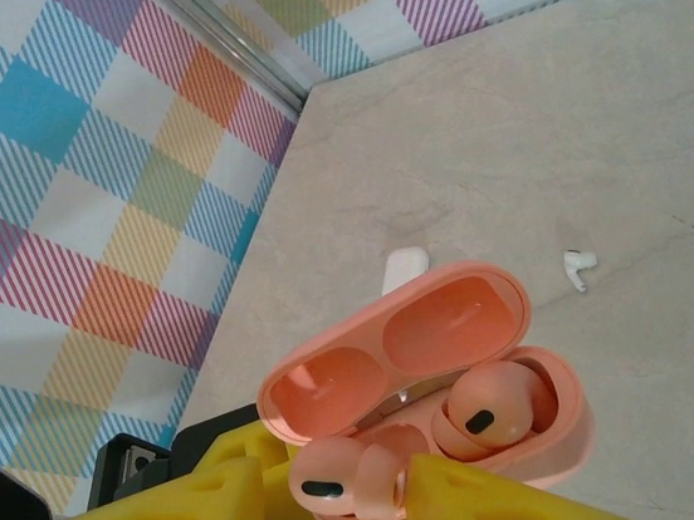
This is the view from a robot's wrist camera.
From the camera's view, compared with the white earbud at [578, 266], is the pink earbud at [338, 479] right or left?
=> left
Where is the white earbud at [578, 266] vertically in the frame compared to the pink earbud at [338, 479], up or down?
=> up
depth check: moving the white earbud at [578, 266] to the pink earbud at [338, 479], does it go closer to the camera or farther from it?
=> closer
